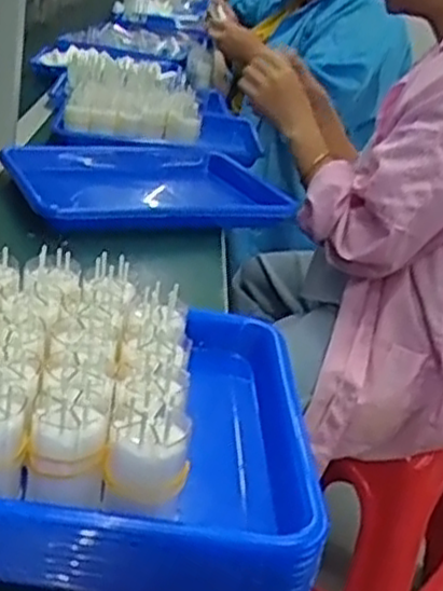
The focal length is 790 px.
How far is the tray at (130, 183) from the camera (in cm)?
105.4
